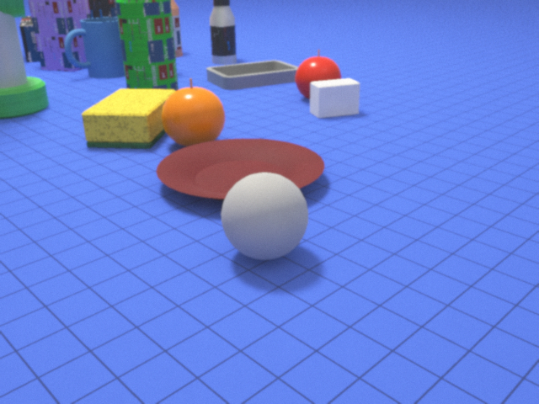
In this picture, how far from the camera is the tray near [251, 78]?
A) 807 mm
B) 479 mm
A
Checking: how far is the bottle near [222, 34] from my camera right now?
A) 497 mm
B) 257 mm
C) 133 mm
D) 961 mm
D
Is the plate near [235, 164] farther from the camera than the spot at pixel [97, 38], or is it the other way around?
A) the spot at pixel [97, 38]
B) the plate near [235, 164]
A
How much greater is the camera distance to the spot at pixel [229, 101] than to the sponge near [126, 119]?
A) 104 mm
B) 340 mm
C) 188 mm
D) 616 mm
C
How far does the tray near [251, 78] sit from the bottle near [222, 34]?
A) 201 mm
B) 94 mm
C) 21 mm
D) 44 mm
A
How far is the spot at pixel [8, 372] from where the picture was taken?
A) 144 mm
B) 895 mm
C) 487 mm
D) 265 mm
D
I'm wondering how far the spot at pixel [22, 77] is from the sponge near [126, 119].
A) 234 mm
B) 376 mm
A
